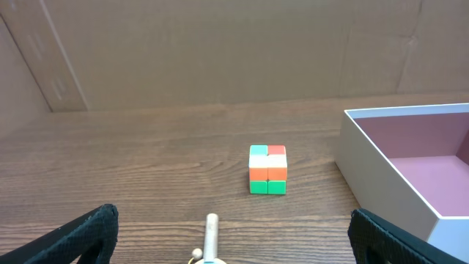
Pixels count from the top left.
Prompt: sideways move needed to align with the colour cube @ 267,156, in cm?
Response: It's 4.3 cm to the right.

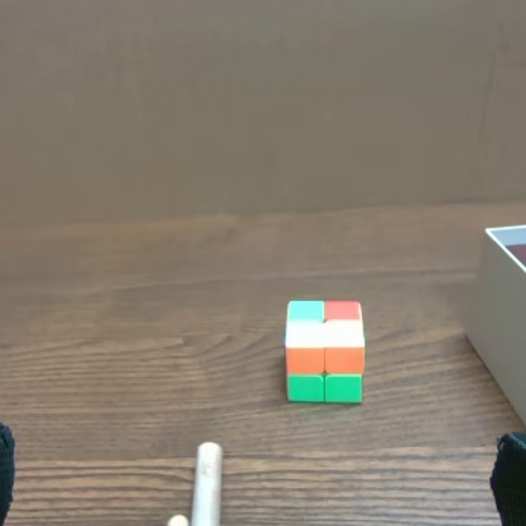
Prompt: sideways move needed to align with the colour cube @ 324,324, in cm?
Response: It's 4.3 cm to the right.

